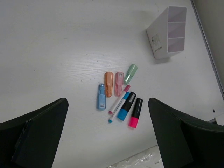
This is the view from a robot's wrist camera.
The range from the camera to the stationery seen at 119,94 is 18.6 inches.
The range from the camera to the spot at pixel 111,88 is 18.1 inches.
The range from the camera to the spot at pixel 42,35 is 16.5 inches.
The range from the camera to the spot at pixel 105,120 is 17.4 inches.
The range from the camera to the spot at pixel 170,39 is 20.7 inches.
